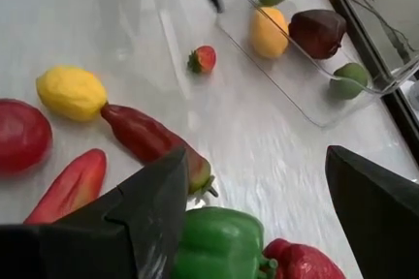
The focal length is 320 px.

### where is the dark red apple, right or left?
left

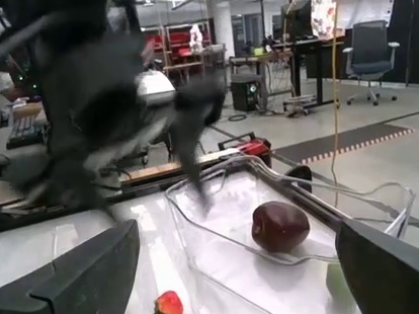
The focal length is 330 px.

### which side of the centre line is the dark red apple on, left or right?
right

